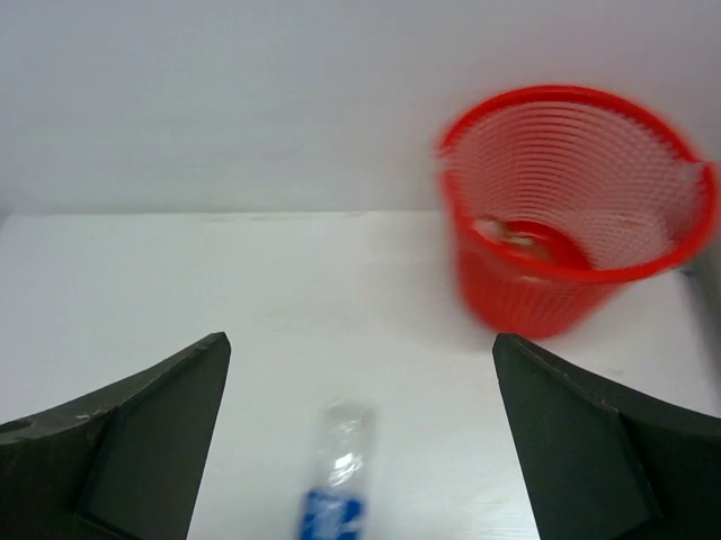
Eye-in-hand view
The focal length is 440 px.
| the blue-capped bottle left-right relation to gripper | left |
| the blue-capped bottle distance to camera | 43 cm |
